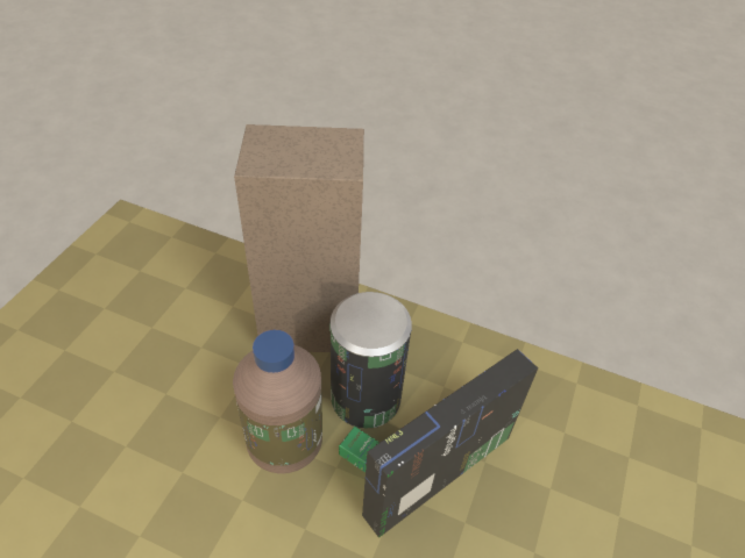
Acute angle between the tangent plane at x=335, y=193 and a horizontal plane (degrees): 90
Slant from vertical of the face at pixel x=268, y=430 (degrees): 0
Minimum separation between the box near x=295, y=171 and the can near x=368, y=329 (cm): 2.1
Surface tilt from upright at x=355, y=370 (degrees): 0
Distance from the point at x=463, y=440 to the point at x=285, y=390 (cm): 14.3
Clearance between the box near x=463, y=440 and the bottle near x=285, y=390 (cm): 6.5
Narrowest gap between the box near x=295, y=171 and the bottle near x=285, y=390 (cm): 6.0
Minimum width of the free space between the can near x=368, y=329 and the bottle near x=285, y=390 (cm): 1.7
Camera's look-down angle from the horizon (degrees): 48
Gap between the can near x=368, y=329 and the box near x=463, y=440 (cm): 5.4
